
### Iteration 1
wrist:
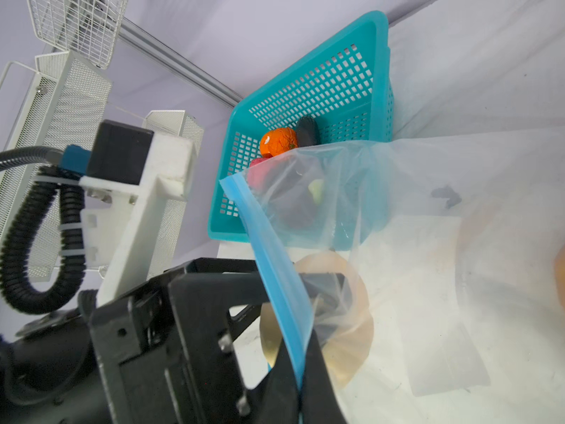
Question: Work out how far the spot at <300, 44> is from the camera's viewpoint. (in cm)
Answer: 47.7


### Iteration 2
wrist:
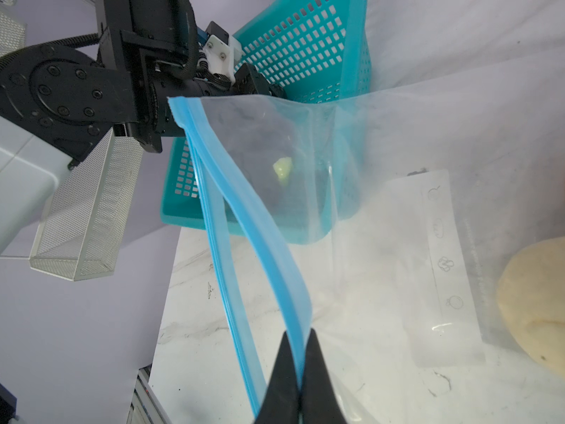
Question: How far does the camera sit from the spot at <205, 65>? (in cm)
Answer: 28.5

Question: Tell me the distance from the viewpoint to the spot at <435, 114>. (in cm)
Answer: 23.1

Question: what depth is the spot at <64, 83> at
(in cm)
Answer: 16.8


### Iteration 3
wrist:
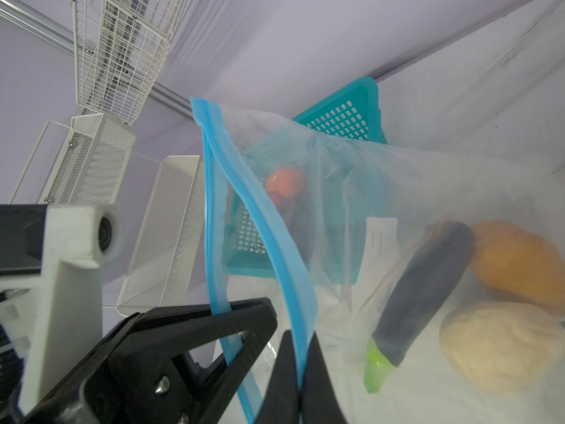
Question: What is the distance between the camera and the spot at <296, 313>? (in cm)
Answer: 7.5

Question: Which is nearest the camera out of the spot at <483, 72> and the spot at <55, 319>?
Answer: spot at <55, 319>

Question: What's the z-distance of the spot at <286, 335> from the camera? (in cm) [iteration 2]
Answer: 8.9

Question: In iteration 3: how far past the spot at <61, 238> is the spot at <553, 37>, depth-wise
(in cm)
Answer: 13.1

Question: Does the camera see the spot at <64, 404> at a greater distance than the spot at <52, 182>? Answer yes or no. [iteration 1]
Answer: No.

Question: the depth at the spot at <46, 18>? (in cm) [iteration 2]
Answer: 44.7

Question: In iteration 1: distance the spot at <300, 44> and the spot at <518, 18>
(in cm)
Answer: 34.7

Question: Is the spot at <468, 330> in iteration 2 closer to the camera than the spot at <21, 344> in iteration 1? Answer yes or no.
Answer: No.

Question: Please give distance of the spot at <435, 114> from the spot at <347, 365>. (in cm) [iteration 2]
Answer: 26.3

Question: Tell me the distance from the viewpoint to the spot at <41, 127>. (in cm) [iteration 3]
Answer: 49.3

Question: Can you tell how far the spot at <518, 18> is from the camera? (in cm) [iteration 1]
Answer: 23.9

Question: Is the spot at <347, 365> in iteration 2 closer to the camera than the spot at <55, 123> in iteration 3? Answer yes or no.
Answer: Yes.

